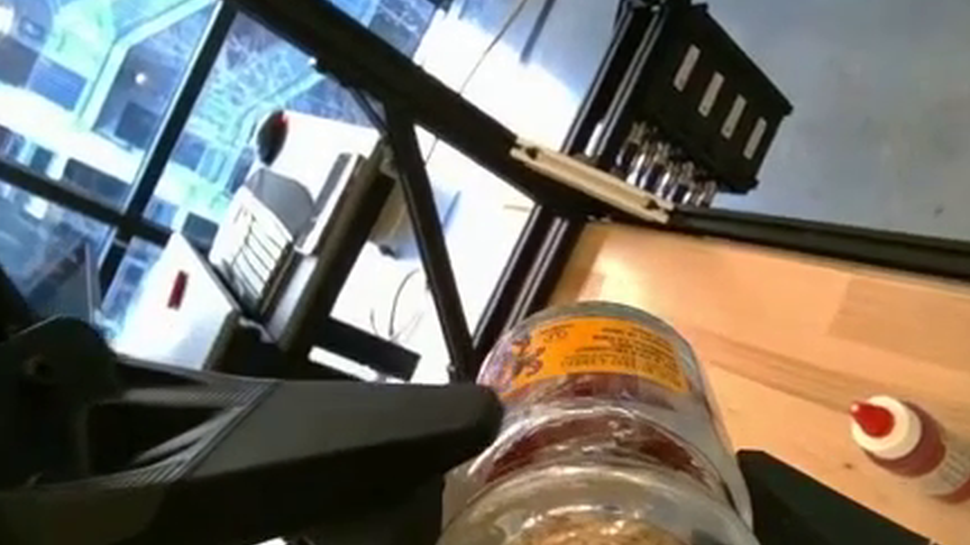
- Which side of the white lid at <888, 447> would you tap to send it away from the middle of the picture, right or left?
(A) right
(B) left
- (B)
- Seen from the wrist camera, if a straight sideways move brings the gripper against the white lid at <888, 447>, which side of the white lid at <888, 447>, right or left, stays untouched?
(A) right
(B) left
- (A)
